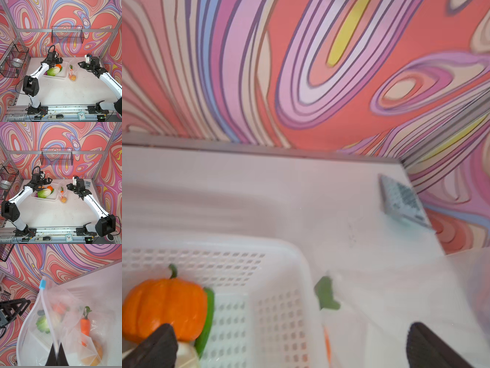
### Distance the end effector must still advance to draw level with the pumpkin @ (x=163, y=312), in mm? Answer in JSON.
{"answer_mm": 95}

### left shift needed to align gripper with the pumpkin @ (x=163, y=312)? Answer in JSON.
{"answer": true}

